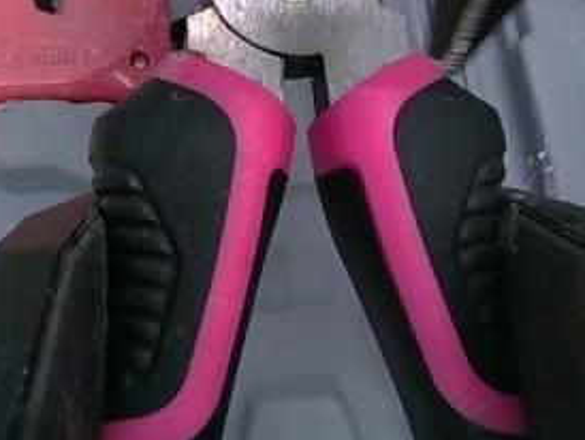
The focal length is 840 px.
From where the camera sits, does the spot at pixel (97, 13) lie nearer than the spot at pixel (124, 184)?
No
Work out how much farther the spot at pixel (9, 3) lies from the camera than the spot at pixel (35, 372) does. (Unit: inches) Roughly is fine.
4
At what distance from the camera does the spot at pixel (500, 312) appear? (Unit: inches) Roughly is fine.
3
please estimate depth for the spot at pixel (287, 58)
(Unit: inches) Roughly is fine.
4
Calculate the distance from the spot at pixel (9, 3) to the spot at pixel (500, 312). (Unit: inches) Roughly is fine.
5
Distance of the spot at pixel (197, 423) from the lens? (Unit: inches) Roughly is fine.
3
